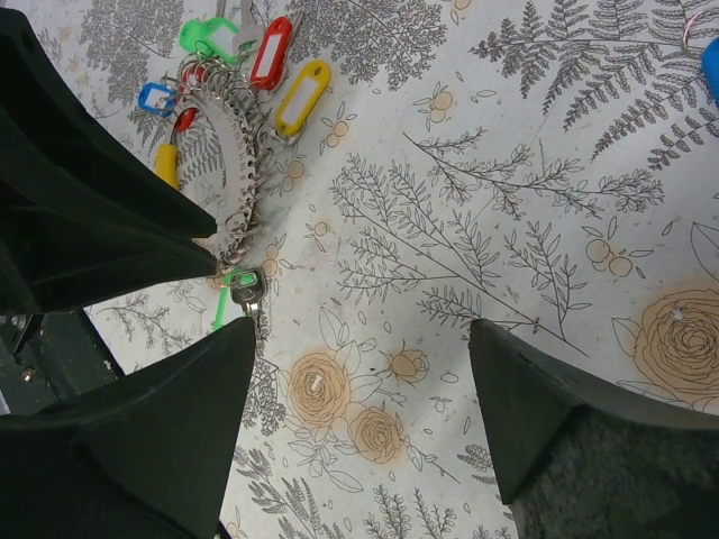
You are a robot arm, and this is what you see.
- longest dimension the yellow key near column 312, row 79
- 4.9 cm
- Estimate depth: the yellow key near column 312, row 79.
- 26.1 cm
